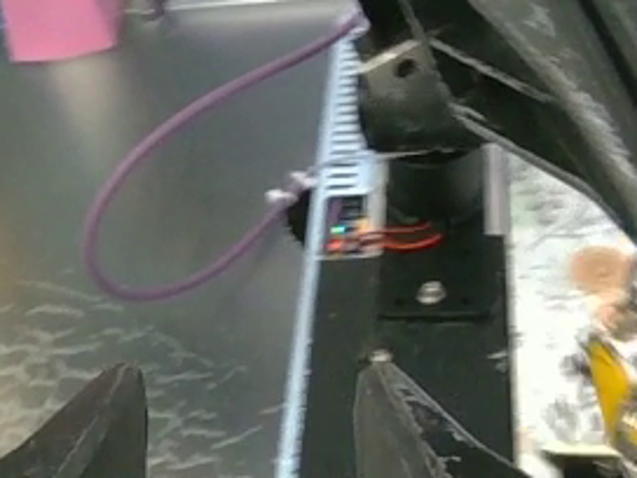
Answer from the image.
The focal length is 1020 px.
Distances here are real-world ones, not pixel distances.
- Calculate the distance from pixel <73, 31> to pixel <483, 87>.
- 68.2 cm
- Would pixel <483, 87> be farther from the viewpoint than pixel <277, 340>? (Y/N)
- N
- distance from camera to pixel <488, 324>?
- 62.4 cm
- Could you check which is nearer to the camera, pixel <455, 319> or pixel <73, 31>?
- pixel <455, 319>
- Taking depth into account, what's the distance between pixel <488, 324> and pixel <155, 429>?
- 21.1 cm
